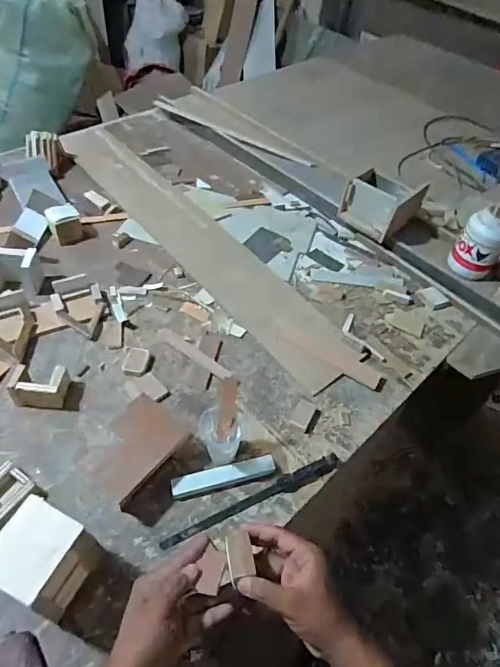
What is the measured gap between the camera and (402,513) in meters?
1.549

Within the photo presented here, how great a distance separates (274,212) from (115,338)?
0.563 meters

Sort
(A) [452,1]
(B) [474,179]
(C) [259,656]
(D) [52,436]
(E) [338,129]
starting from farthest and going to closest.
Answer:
(A) [452,1] > (E) [338,129] > (B) [474,179] > (C) [259,656] > (D) [52,436]

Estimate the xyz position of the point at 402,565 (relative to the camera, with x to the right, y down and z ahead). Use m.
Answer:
(0.486, 0.742, 1.439)

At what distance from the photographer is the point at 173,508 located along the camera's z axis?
0.692m

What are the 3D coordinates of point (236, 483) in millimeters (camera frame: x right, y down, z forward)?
(-21, 239, 718)

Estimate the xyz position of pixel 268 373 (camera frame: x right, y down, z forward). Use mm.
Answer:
(35, 77, 862)

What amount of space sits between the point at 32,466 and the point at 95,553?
0.610 ft

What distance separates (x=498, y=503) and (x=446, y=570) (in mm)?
301

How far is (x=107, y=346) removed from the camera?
2.852ft

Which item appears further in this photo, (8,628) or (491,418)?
(491,418)

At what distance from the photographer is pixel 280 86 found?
221.7 cm

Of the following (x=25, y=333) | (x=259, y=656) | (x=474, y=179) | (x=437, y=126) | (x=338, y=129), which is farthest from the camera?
(x=338, y=129)

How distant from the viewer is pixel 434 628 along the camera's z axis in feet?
4.370

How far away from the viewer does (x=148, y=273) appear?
100.0 centimetres

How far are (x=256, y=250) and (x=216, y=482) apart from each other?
1.928 ft

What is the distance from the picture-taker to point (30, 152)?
119.1 centimetres

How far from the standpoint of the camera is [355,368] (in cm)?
87.5

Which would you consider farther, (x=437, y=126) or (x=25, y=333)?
(x=437, y=126)

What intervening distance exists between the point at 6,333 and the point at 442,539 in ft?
4.709

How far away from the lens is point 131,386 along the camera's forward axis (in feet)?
2.678

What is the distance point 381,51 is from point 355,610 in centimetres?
221.2

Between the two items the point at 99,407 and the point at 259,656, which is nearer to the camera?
the point at 99,407
